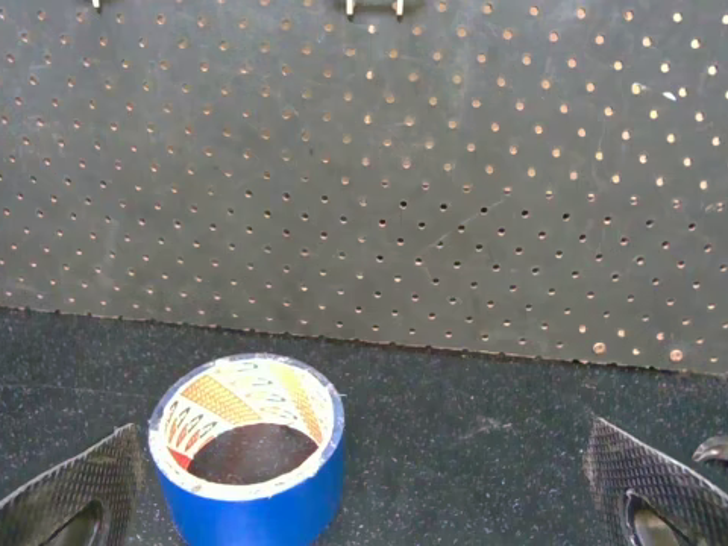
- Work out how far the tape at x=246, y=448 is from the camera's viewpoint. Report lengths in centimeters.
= 27.8
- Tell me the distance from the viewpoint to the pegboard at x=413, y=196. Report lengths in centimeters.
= 31.5
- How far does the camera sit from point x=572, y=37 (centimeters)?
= 27.1
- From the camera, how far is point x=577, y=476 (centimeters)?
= 26.5
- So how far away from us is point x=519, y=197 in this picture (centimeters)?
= 30.7
